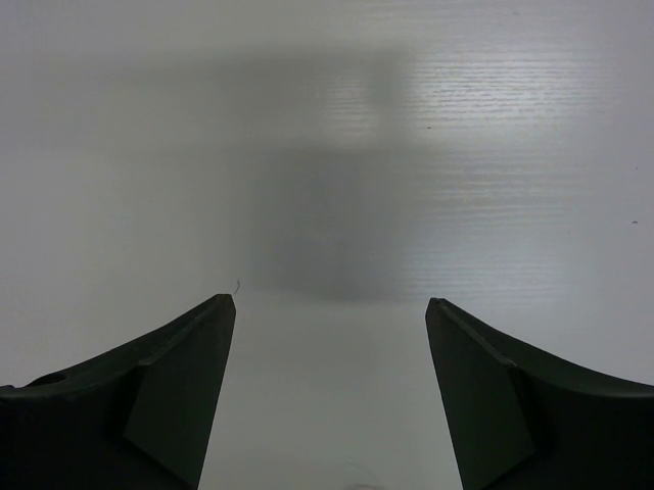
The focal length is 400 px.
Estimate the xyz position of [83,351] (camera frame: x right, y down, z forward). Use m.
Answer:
(-0.200, 0.081, 0.317)

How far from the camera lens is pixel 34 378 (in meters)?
0.333

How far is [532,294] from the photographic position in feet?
0.838

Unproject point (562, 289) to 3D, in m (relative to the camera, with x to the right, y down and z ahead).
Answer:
(0.144, 0.025, 0.252)

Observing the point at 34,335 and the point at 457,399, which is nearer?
the point at 457,399

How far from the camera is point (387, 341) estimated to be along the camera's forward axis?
11.03 inches

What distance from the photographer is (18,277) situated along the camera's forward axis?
0.298m

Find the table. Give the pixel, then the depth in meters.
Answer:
(327, 123), 0.233 meters

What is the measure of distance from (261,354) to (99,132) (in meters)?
0.184

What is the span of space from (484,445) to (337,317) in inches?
7.41

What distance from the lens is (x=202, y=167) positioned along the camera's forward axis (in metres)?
0.251

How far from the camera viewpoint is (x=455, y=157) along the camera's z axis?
232 mm

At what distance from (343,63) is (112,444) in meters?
0.209

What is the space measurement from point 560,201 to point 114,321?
0.317 metres

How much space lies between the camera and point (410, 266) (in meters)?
0.259

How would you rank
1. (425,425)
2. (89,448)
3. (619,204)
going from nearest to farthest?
1. (89,448)
2. (619,204)
3. (425,425)

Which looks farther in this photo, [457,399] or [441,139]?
[441,139]

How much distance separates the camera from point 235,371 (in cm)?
30.5
